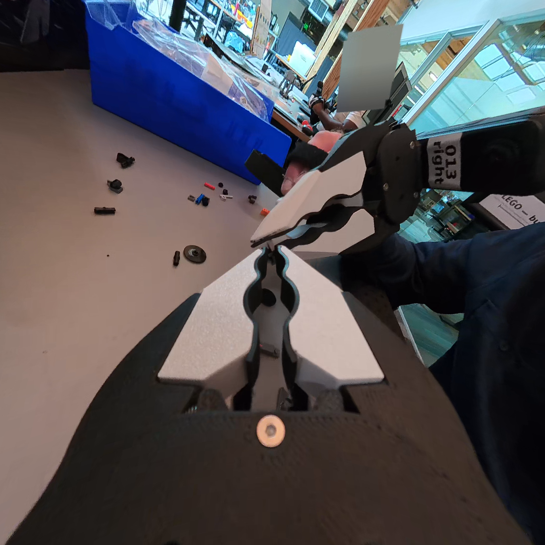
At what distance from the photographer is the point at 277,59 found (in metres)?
4.83

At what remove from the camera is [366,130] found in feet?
0.53

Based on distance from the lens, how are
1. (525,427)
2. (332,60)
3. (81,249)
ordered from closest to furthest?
(81,249), (525,427), (332,60)

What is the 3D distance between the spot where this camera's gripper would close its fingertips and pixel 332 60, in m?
6.80

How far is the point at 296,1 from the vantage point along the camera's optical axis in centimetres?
475.0

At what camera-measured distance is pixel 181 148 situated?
0.37 metres

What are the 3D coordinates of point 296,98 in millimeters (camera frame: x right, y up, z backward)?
(224, 1645, -2159)

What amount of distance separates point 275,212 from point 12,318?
0.565 feet

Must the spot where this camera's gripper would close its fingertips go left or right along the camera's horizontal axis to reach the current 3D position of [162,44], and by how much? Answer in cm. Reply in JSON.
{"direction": "left", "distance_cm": 13.9}

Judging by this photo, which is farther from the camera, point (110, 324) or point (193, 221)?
point (193, 221)

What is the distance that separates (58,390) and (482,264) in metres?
0.51

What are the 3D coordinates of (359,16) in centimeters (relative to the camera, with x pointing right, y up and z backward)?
(181.3, 531.5, -474.9)

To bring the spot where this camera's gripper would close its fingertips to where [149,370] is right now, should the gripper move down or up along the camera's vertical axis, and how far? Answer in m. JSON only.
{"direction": "down", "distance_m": 0.044}

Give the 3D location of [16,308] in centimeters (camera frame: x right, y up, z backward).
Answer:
(-15.8, -2.2, -14.1)

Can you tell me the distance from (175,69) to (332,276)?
0.36 m

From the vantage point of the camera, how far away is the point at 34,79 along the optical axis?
0.924 ft

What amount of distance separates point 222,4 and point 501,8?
3.92 metres

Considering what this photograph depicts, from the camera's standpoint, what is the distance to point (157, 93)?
0.31m

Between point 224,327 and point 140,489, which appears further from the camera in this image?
point 224,327

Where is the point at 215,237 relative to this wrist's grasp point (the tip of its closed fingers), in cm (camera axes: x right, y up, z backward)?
(-7.1, 2.8, -13.1)

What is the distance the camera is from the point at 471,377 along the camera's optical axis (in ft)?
0.97

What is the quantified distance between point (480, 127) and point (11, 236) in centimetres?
32.3

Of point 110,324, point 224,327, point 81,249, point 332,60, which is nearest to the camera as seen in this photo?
point 224,327

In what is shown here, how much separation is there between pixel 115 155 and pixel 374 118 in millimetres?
1614

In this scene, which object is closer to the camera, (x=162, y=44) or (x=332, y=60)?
(x=162, y=44)

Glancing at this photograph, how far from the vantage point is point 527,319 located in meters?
0.28

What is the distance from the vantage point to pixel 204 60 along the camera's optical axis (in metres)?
0.33
